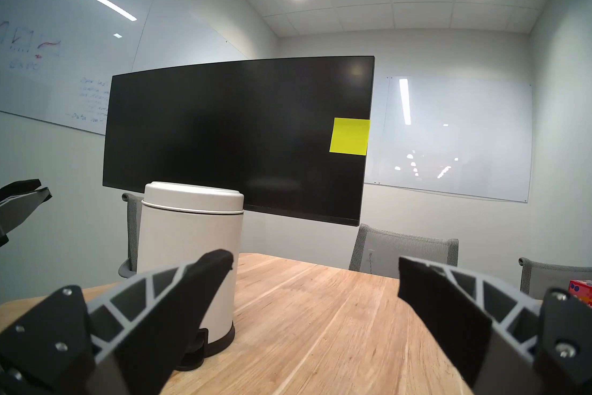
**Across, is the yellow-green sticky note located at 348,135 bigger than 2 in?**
yes

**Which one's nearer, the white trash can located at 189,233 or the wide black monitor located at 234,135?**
The white trash can is the nearer one.

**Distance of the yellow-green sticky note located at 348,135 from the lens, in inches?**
About 21.2 in.

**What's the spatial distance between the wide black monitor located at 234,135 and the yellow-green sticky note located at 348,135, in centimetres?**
They're about 27.3 cm apart.

